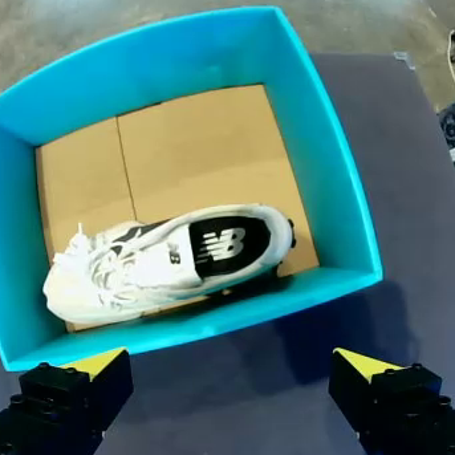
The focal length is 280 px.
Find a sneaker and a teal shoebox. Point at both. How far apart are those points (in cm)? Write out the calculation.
Sneaker: pixel (114, 276), depth ≈ 24.5 cm
Teal shoebox: pixel (170, 59), depth ≈ 25.8 cm
Offset across the image ≈ 24.6 cm
Depth offset = 25.8 − 24.5 = 1.3 cm
Distance = √(offset across the image² + depth offset²) = √(24.6² + 1.3²) = 24.6 cm
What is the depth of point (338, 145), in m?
0.21
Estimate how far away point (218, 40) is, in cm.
24.5
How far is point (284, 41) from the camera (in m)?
0.23
